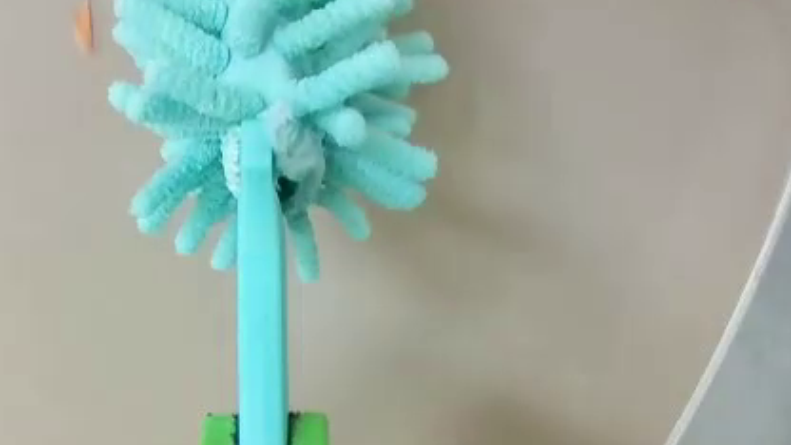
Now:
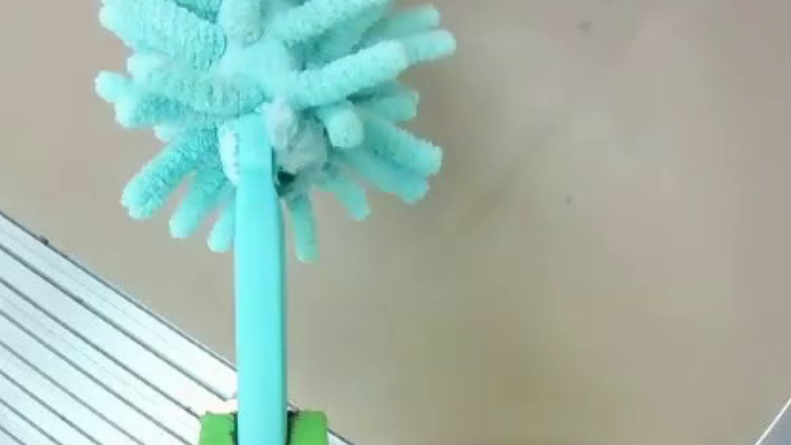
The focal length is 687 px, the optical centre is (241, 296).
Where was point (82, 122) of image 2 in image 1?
out of view
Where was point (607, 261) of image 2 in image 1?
[335, 321]
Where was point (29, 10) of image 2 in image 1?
out of view
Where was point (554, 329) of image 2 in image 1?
hidden
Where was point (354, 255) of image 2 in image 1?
[75, 317]
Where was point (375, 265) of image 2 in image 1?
[94, 327]
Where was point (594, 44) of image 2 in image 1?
hidden
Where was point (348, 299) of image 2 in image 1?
[73, 363]
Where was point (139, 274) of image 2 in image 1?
out of view
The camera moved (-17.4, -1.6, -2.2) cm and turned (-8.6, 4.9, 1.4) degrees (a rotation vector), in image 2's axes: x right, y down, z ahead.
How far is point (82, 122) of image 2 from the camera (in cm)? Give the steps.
In image 1: out of view, so can't triangulate
Depth by eye ≈ 38.3 cm
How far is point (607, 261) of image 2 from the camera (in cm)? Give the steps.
In image 1: (335, 321)
Lens distortion: too large to triangulate
Depth by eye ≈ 32.1 cm
